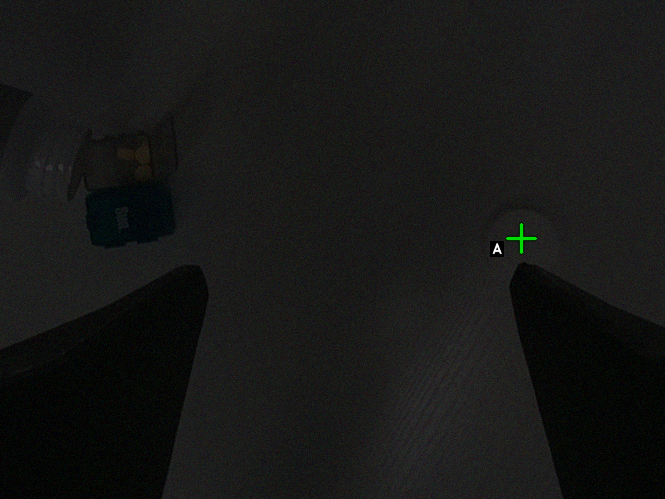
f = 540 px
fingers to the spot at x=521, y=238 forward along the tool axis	4 inches.
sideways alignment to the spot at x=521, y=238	3 inches to the right.
